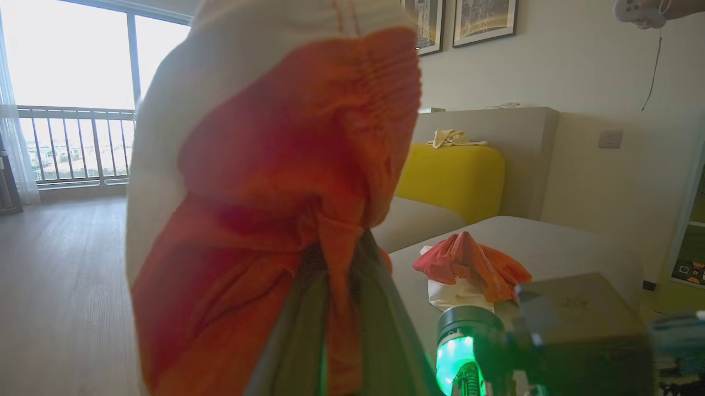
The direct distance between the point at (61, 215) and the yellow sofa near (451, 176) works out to 2.9 metres.
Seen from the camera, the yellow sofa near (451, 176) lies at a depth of 1.3 metres.
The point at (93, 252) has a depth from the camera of 1.5 metres.
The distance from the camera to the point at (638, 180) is 1.2 metres.
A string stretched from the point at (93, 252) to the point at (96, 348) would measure 0.9 metres.
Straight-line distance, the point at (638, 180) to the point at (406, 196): 1.1 metres.
